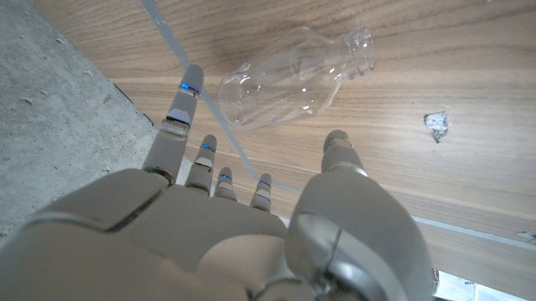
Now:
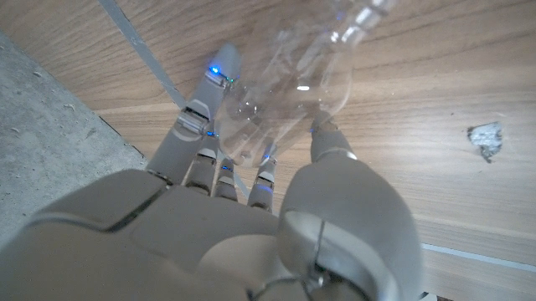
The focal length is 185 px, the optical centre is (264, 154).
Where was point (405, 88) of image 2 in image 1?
[378, 80]
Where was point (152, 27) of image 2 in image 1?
[175, 10]
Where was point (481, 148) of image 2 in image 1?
[434, 131]
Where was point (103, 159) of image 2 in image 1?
[118, 124]
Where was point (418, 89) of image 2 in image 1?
[388, 82]
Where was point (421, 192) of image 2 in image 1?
[391, 166]
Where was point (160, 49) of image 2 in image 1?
[180, 30]
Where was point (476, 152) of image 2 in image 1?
[430, 134]
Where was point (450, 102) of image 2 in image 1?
[410, 93]
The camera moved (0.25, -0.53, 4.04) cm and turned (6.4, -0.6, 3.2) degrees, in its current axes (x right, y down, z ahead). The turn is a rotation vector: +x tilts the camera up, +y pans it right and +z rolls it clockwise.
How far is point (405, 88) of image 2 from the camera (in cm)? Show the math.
Match in image 1: (378, 80)
Lens distortion: small
Without the rotation = (378, 80) rotated by (-6.4, 0.6, -3.2) degrees = (373, 97)
Disparity in x = 373 − 405 = -32 px
Pixels from centre = 373 − 264 = 109 px
Depth = (focal length × move right − pixels from centre × move ahead) ÷ disparity = (185 × 0.25 − 109 × 4.04) ÷ (-32) = (46.25 − 440.36) ÷ (-32) = -394.11 ÷ (-32) = 12.3 cm
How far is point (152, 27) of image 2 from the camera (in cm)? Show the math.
Match in image 1: (175, 10)
Lens distortion: small, but non-square pixels can throw off triangulation
Depth ≈ 15.8 cm
